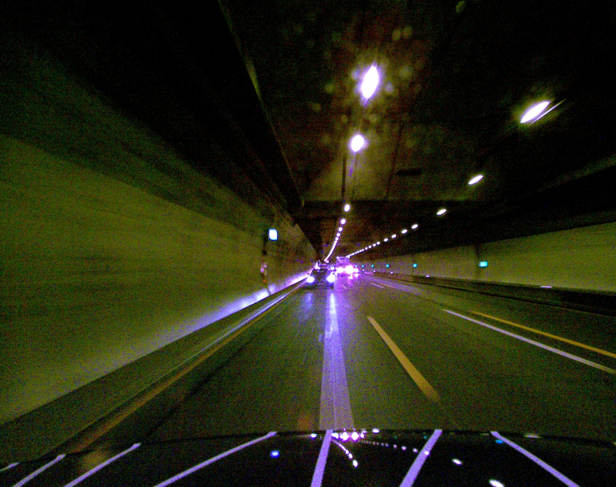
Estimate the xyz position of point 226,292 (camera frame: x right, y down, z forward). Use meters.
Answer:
(-2.69, 1.66, 10.85)

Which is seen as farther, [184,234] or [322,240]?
[322,240]

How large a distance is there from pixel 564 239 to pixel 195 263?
17.6 meters

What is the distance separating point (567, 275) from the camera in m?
15.4

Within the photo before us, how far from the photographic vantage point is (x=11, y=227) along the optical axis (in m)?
3.92

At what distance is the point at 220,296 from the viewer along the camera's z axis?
33.6 feet

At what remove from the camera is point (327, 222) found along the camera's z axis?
26.4m

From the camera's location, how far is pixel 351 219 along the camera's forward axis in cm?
2557

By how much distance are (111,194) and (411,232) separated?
32.2 m

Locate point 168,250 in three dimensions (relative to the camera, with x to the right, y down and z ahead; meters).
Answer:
(-3.09, 0.18, 7.43)

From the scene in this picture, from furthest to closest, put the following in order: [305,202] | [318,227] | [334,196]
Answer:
[318,227]
[305,202]
[334,196]

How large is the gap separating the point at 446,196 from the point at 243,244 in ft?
38.6

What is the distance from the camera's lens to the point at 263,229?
16.0m

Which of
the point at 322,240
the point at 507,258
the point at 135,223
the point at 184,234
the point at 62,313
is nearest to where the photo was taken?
the point at 62,313

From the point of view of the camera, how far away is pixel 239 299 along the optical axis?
1203cm

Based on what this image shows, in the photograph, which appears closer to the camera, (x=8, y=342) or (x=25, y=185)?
(x=8, y=342)

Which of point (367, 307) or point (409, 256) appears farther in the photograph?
point (409, 256)

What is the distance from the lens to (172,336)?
6807mm

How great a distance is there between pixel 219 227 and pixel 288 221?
10.6m

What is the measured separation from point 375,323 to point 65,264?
694 cm

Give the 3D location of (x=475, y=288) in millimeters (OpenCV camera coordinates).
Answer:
(8501, 2248, 15561)

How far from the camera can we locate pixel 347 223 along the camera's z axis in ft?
91.2

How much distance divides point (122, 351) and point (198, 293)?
3507 mm
